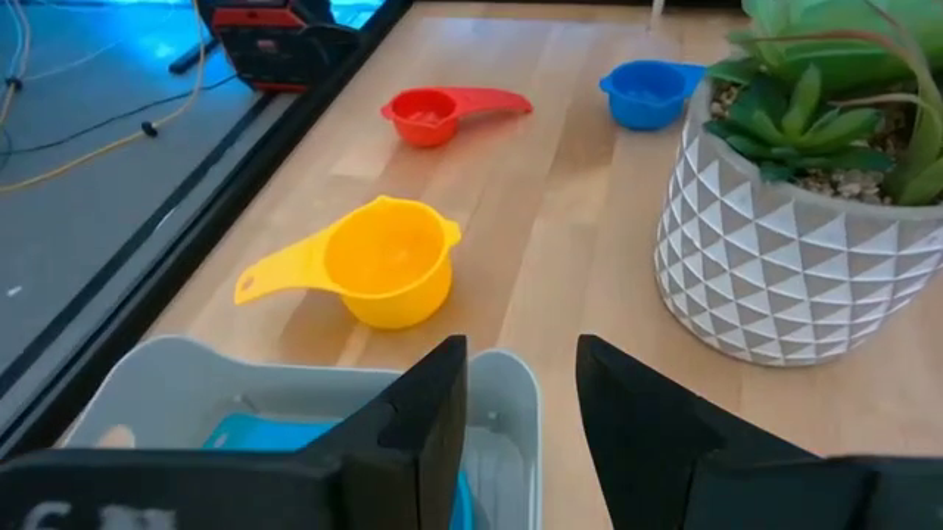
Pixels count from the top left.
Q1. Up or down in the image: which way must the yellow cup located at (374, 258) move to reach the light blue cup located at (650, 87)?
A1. Up.

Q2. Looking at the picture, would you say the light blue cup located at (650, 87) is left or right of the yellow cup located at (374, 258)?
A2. Right.

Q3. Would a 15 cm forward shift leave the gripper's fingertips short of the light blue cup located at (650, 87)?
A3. Yes.

